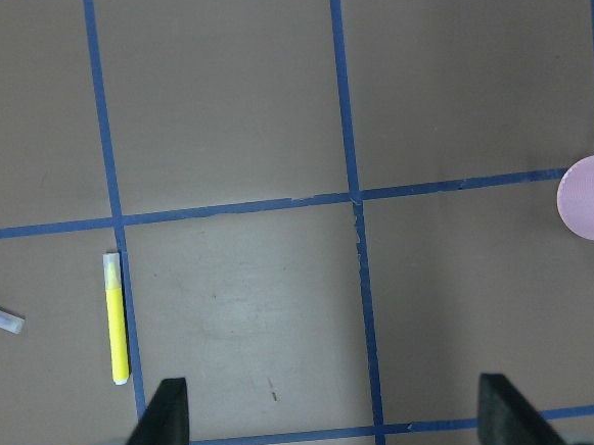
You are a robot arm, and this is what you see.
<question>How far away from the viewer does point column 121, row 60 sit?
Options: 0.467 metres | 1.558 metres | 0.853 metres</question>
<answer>0.467 metres</answer>
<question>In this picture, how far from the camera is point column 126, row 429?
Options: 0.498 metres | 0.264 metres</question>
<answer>0.498 metres</answer>
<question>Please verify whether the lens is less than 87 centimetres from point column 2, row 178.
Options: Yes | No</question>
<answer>Yes</answer>
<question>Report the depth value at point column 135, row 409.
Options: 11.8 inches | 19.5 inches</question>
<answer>19.5 inches</answer>
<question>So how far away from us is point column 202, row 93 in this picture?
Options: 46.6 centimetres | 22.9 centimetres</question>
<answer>46.6 centimetres</answer>
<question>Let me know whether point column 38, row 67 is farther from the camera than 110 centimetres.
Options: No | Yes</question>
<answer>No</answer>
